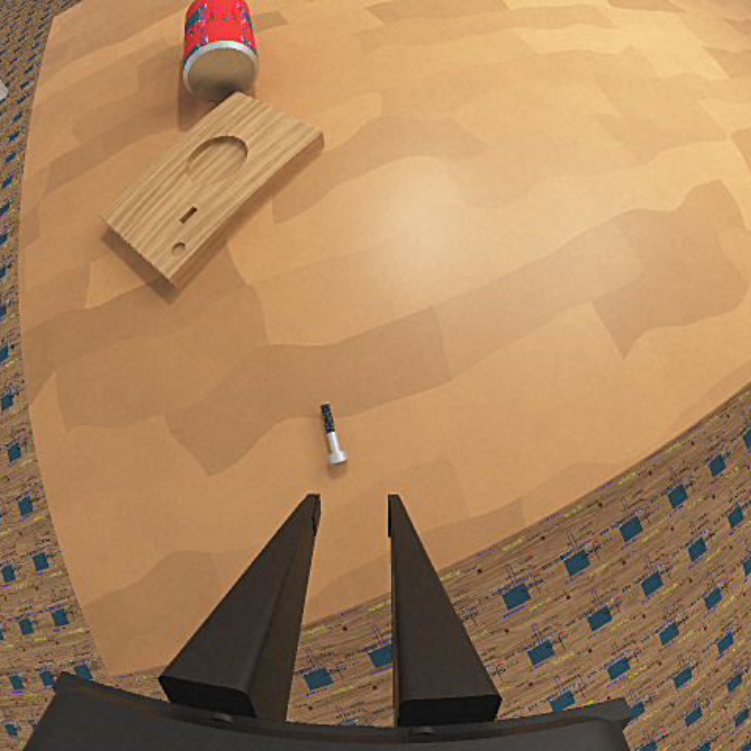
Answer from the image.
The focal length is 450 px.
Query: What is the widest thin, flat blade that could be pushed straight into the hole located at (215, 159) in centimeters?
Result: 5.1 centimetres
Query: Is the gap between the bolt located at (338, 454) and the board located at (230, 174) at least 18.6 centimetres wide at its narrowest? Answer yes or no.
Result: no
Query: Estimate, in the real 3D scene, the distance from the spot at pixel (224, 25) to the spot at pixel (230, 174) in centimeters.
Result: 14.7 centimetres
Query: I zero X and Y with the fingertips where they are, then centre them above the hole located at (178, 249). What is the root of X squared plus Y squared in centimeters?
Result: 20.3 centimetres
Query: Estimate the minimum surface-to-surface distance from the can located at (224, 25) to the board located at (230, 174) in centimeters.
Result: 0.9 centimetres
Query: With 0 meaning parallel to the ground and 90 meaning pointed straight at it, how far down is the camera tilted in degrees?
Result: 75 deg
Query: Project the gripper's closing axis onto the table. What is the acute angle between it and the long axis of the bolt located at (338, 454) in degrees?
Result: 75 deg
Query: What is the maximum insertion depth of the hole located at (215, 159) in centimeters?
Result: 0.7 centimetres
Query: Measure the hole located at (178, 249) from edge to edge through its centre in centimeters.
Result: 1.1 centimetres
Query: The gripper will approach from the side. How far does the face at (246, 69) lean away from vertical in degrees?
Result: 1 deg
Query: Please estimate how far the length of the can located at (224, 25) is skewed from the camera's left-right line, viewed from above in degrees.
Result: 74 deg
